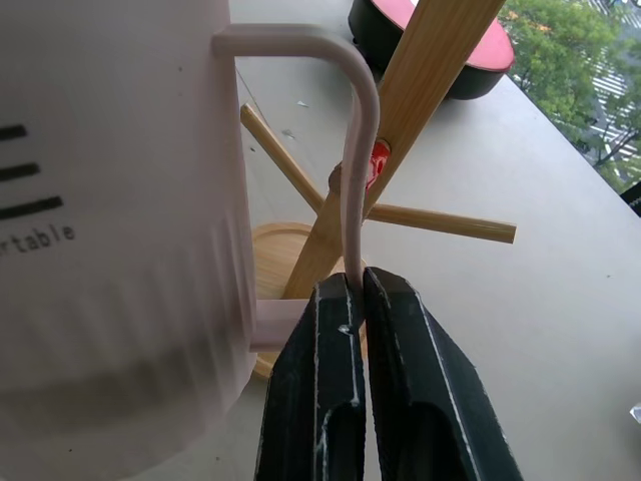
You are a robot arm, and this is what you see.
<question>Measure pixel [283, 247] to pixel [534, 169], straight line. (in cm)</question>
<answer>Roughly 30.9 cm</answer>
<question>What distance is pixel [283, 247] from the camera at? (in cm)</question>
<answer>Roughly 28.2 cm</answer>
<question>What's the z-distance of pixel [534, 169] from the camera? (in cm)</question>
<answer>Roughly 42.6 cm</answer>
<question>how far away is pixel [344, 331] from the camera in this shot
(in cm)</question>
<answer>Roughly 7.1 cm</answer>
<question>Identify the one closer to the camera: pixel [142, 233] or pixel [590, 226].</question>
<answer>Pixel [142, 233]</answer>
